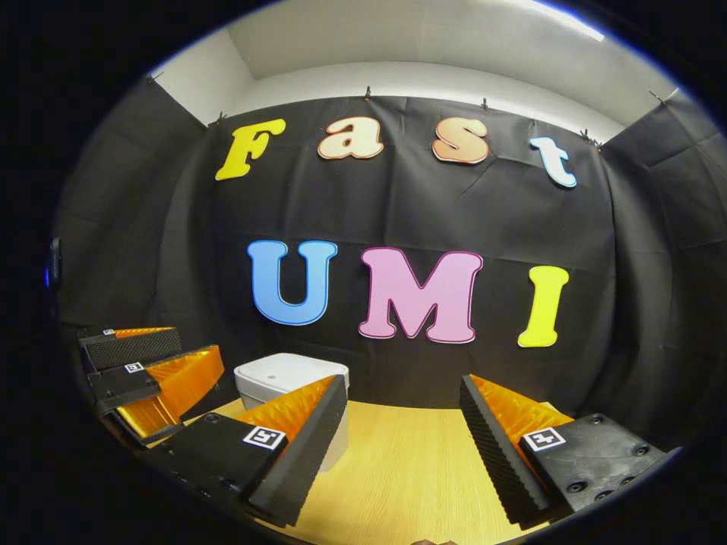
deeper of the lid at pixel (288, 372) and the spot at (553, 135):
spot at (553, 135)
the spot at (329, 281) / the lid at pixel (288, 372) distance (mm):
382
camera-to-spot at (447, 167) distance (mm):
712
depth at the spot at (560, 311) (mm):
636
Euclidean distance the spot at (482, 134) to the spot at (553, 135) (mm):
364
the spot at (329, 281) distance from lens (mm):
790
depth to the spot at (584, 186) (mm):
597
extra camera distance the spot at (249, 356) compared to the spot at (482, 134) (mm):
170
